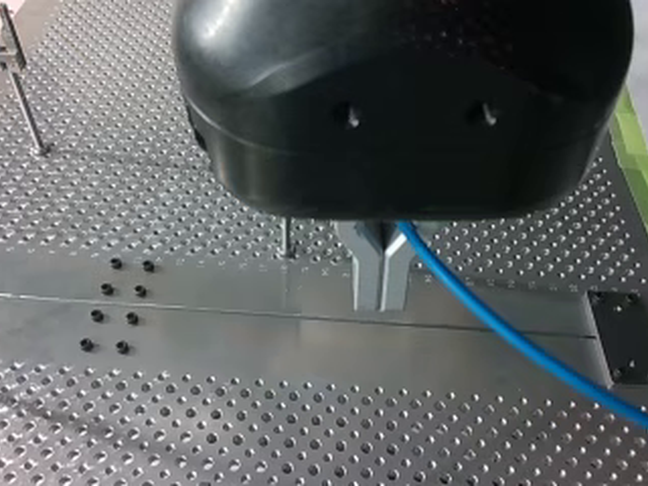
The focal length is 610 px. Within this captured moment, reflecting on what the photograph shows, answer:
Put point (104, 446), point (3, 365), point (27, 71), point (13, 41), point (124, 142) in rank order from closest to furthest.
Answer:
point (104, 446) → point (3, 365) → point (13, 41) → point (124, 142) → point (27, 71)

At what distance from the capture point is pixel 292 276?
58.7 cm

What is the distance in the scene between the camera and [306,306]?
22.19 inches

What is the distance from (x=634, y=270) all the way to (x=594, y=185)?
0.409 ft

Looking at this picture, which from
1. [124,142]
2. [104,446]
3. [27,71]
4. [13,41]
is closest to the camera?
[104,446]

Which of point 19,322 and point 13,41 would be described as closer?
point 19,322

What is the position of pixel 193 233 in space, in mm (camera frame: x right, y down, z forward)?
(-130, -9, 617)

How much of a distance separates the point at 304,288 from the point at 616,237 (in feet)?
1.093

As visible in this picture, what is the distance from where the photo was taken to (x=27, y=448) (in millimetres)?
463

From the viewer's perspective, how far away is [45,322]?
53.9 centimetres

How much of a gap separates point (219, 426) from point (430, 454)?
166 millimetres

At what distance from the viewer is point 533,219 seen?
25.77 inches

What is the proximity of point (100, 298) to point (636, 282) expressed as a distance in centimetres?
51.0

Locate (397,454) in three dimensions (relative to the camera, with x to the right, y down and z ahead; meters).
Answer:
(0.057, 0.163, 0.472)

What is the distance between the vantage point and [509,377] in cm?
52.3

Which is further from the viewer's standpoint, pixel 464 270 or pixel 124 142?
pixel 124 142

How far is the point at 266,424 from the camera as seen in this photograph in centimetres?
48.4

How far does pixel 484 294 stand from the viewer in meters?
0.583

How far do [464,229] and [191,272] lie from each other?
0.922ft

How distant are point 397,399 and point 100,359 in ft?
0.822

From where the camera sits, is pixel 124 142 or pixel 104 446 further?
pixel 124 142

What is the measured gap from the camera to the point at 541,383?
52.1 cm

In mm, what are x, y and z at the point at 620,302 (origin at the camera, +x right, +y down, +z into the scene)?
(279, 56, 578)
